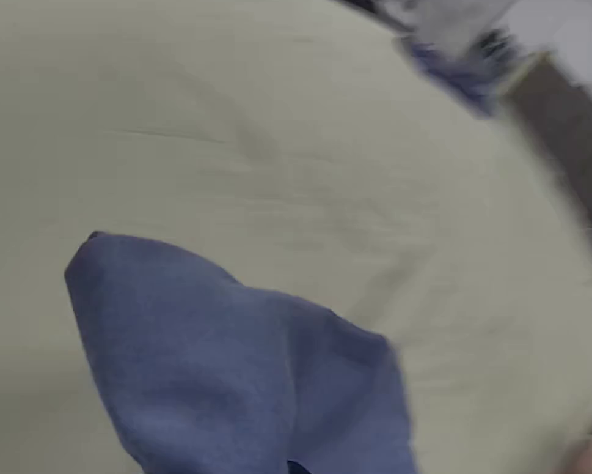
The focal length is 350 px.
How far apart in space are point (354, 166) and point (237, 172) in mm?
135

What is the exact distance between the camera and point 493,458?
0.781 feet

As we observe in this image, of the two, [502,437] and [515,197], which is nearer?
[502,437]

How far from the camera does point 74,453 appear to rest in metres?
0.123

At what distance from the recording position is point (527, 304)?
1.299ft

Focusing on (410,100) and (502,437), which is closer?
(502,437)

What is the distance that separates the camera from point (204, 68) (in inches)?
13.95

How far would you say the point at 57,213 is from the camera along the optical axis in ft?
0.626

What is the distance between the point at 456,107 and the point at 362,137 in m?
0.462

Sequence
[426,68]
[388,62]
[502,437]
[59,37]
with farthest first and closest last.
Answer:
[426,68]
[388,62]
[59,37]
[502,437]

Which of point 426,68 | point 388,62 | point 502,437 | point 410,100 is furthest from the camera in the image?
point 426,68

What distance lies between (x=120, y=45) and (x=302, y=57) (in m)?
0.252

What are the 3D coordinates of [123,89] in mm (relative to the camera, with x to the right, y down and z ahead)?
(-151, -146, 283)

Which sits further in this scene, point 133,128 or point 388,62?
point 388,62

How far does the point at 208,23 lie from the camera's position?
43.5 centimetres

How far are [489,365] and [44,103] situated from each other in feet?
1.547

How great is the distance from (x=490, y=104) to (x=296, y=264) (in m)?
0.937

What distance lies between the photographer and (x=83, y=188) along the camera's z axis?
209 mm

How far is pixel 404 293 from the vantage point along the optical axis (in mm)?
286

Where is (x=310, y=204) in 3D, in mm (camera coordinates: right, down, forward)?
(12, -27, 294)

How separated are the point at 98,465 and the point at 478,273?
39.6 cm

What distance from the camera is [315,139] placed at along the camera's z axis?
1.166 feet

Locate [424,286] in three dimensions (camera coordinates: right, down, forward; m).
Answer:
(0.118, 0.040, 0.304)
